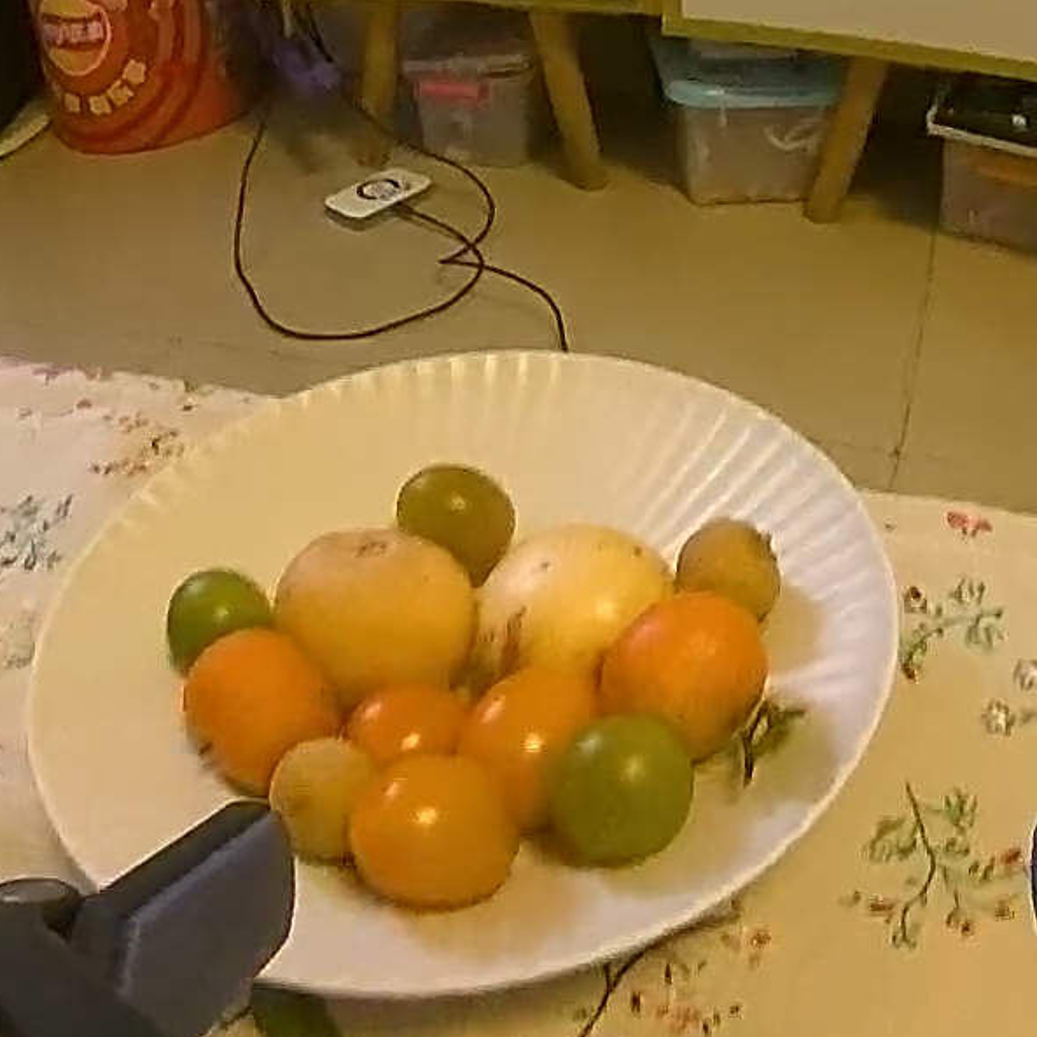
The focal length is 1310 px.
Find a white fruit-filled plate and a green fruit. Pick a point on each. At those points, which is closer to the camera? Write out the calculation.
White fruit-filled plate: at (619, 443), depth ≈ 36.5 cm
Green fruit: at (619, 782), depth ≈ 25.3 cm
Compare the depths: 25.3 < 36.5
Answer: green fruit
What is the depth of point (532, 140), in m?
1.223
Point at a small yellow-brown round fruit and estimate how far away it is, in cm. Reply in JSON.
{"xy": [726, 553], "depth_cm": 30.6}
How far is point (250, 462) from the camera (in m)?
0.359
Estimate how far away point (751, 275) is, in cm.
108.8
